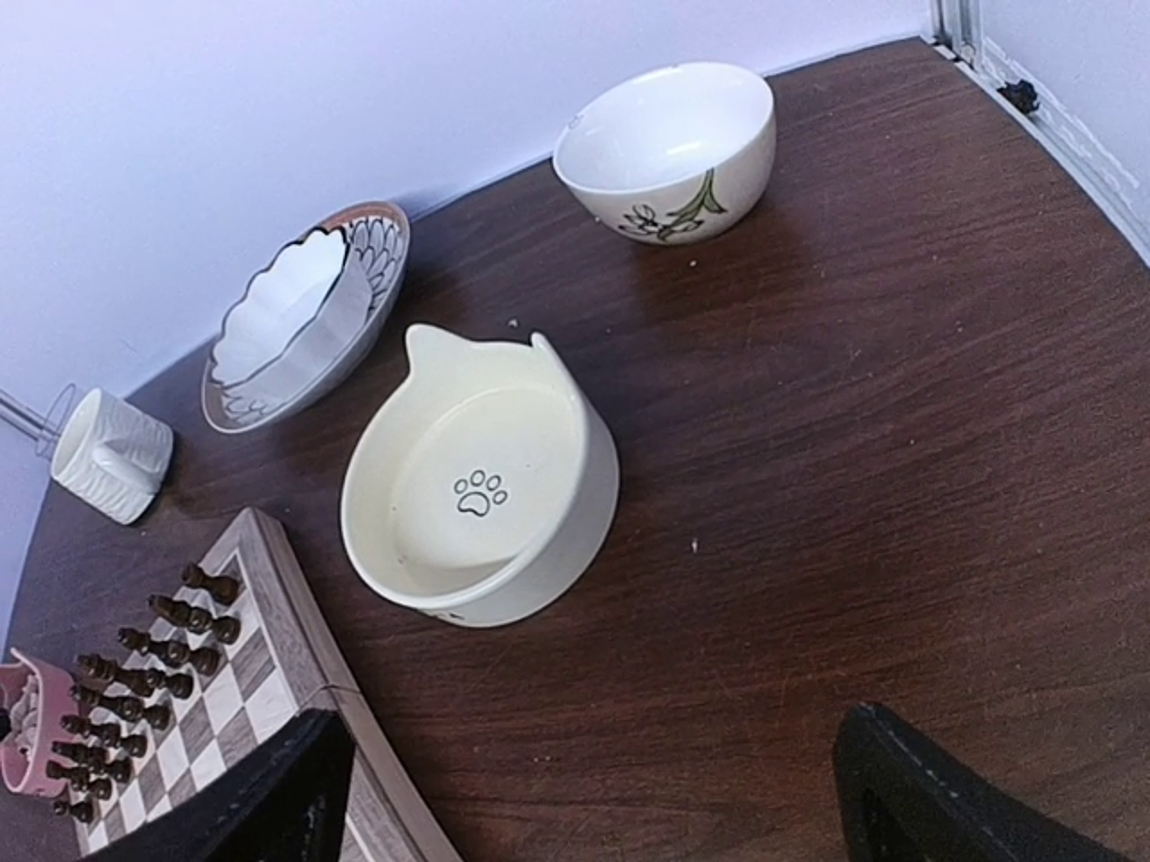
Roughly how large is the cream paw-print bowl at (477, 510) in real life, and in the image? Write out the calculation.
Real size ≈ 11.5 cm
Edge pixels: (429, 612), (545, 340)
Size in pixels = √((545 - 429)² + (612 - 340)²) = 296 px
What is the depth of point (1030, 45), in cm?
28.8
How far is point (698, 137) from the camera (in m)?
0.316
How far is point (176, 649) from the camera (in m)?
0.275
